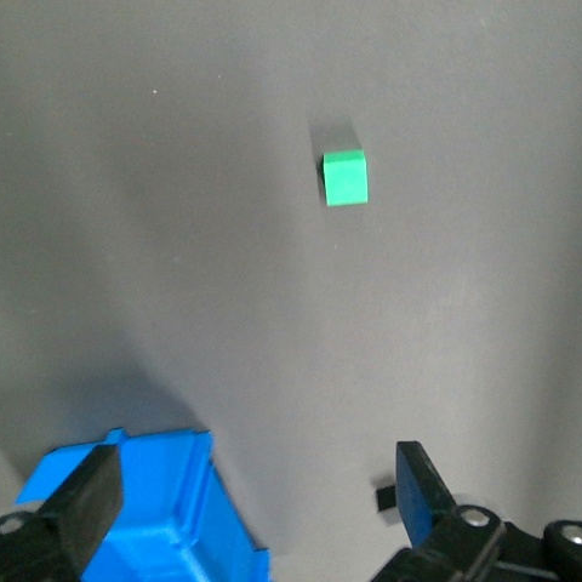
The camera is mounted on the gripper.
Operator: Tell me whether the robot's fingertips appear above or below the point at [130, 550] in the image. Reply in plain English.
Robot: The robot's fingertips appear above the point at [130, 550] in the image.
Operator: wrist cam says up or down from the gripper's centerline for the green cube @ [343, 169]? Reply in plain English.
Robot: In my own camera frame, to point at the green cube @ [343, 169] I have to go up.
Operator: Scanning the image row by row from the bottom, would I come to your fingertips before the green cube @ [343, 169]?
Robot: Yes.
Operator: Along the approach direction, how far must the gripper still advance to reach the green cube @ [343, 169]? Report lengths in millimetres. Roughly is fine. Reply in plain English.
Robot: Along the tool axis, the green cube @ [343, 169] sits beyond the tool tip by 238 mm.
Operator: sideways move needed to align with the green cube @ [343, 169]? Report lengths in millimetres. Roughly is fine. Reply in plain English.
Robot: The lateral shift required before the jaws line up with the green cube @ [343, 169] is 54 mm right.
